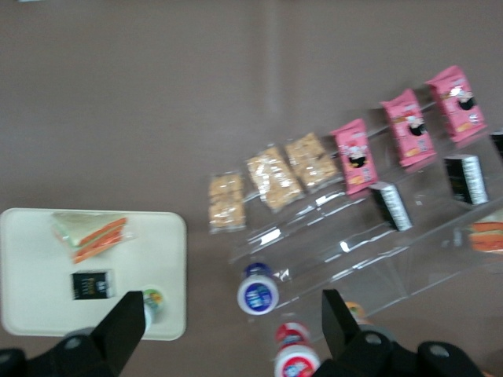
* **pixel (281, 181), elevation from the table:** 4 cm
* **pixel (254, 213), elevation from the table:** 0 cm
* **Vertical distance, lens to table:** 60 cm
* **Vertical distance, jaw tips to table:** 45 cm
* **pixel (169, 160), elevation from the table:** 0 cm
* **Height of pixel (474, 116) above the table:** 6 cm
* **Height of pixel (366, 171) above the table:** 6 cm
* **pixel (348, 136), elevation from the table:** 6 cm
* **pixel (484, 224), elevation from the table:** 17 cm
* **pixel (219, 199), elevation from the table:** 4 cm
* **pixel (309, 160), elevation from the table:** 4 cm
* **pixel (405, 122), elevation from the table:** 7 cm
